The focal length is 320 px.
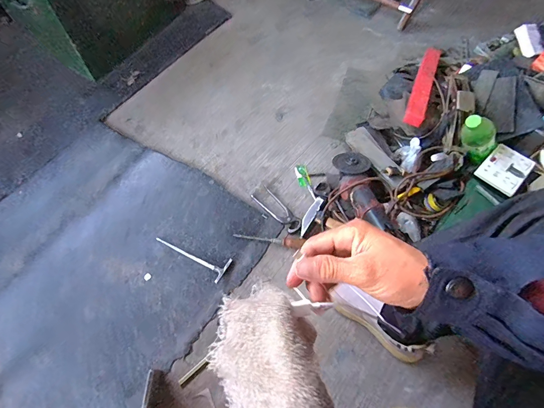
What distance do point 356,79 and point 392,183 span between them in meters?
0.448

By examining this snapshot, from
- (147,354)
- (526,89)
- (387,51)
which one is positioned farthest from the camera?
(387,51)

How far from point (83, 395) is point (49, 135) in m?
0.658

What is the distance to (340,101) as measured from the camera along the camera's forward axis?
1018mm

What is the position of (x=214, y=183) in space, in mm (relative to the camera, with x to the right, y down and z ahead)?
(-153, -54, 844)

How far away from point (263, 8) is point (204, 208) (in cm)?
82.2

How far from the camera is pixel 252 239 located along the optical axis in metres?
0.773

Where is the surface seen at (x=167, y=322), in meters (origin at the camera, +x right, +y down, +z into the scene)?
(-0.222, 0.251, 0.673)

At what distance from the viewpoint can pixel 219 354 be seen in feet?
0.866

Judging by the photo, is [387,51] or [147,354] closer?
[147,354]

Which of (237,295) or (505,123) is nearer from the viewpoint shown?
(237,295)

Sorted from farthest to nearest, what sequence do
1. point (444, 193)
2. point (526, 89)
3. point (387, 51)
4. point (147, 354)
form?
1. point (387, 51)
2. point (526, 89)
3. point (444, 193)
4. point (147, 354)

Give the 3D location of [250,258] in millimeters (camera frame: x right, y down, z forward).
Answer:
(-52, 129, 750)

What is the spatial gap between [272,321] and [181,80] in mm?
908

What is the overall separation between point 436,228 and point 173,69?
34.68 inches

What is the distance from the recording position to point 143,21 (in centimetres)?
101.2

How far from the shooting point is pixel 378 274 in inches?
10.47

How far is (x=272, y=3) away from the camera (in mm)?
1180

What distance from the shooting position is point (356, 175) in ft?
2.618

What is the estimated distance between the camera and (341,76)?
1.094 metres

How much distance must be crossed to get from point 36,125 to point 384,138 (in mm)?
977

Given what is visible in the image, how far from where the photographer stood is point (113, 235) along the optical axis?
752mm

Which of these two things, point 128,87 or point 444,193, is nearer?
point 444,193
